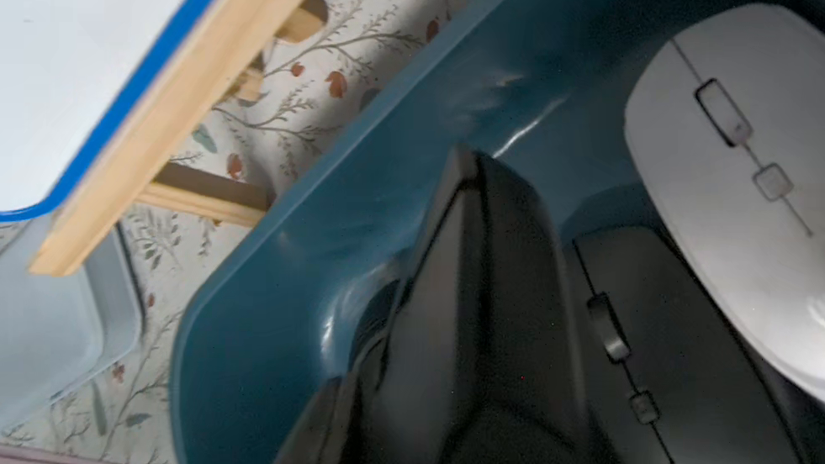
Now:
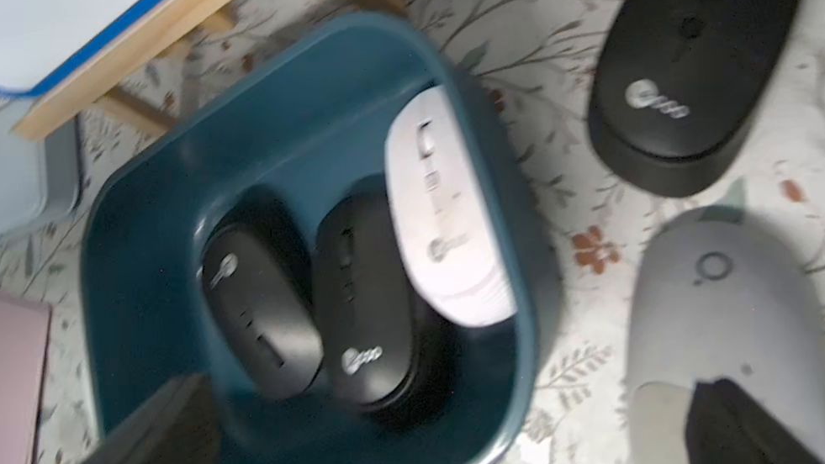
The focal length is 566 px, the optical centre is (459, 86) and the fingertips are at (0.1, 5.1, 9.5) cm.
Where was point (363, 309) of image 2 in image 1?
[683, 436]
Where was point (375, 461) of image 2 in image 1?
out of view
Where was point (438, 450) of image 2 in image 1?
out of view
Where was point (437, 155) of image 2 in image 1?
[764, 134]
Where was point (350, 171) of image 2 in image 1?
[563, 194]
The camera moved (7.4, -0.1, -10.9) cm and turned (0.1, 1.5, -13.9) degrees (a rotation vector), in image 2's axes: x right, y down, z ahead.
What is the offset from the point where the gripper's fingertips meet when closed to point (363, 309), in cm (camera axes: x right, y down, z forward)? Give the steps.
Same point in image 1: (683, 436)
Lens distortion: small
Without the rotation = (683, 436) rotated by (-0.1, -1.5, 13.9) degrees = (577, 476)
Parallax in x = 577 − 363 = 214 px
Pixels from centre = 577 − 459 = 118 px
Depth = (focal length × move right − pixels from centre × move ahead) ÷ parallax = (566 × 7.4 − 118 × (-10.9)) ÷ 214 = (4188.4 − (-1286.2)) ÷ 214 = 5474.6 ÷ 214 = 25.6 cm
Right of the camera ≈ -4.3 cm
Down from the camera ≈ 9.4 cm
Offset = (right, down, depth) − fingertips = (-4.3, 9.4, 25.6) − (0.1, 5.1, 9.5) = (-4.4, 4.3, 16.1) cm
Would the fingertips close on that exact spot? no
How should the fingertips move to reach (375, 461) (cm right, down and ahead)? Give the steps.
Same point in image 1: out of view, so can't triangulate
Depth ≈ 22.9 cm
Right of the camera ≈ -3.4 cm
Down from the camera ≈ 14.2 cm
Offset = (right, down, depth) − fingertips = (-3.4, 14.2, 22.9) − (0.1, 5.1, 9.5) = (-3.5, 9.1, 13.4) cm
Would the fingertips close on that exact spot? no
